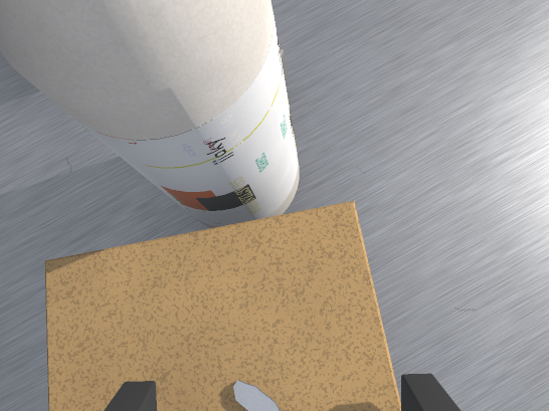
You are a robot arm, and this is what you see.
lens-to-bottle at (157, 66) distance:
85mm
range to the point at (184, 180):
139mm
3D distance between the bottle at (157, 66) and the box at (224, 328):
93mm
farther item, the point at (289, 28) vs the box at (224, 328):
the point at (289, 28)
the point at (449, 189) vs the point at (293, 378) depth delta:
71mm
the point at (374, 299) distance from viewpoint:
147mm
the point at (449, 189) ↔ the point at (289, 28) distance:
120mm
